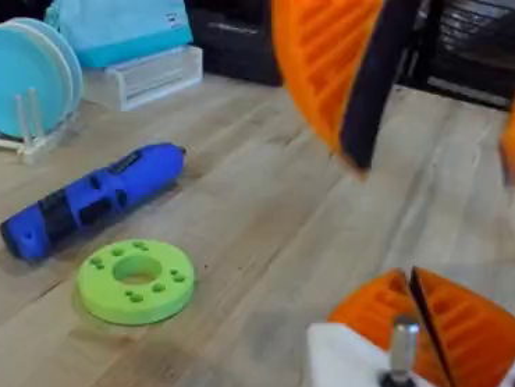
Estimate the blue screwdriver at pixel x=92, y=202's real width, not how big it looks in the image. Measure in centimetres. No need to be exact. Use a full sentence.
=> The true width of the blue screwdriver at pixel x=92, y=202 is 5 centimetres.
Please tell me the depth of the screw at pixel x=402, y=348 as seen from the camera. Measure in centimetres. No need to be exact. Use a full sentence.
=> From the viewpoint of this photo, the screw at pixel x=402, y=348 is 14 centimetres away.
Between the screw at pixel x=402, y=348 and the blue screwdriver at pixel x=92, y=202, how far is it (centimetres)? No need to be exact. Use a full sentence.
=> The vector from the blue screwdriver at pixel x=92, y=202 to the screw at pixel x=402, y=348 has a length of 38 centimetres.
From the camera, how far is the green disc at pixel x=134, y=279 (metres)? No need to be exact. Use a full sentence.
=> Relative to the camera, the green disc at pixel x=134, y=279 sits at a depth of 0.41 metres.
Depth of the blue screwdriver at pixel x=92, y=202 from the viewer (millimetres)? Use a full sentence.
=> The blue screwdriver at pixel x=92, y=202 sits 449 millimetres from the camera.
